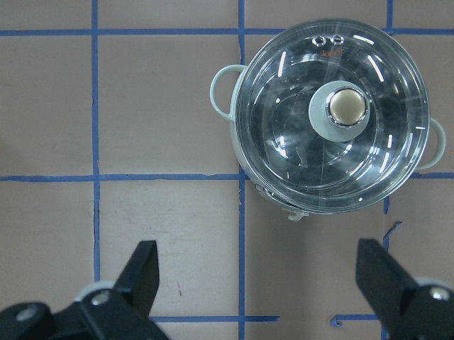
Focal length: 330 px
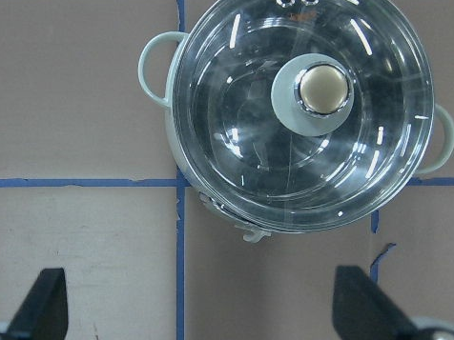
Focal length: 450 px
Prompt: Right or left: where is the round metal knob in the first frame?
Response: right

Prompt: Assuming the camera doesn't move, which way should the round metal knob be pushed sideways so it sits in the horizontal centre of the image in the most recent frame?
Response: left

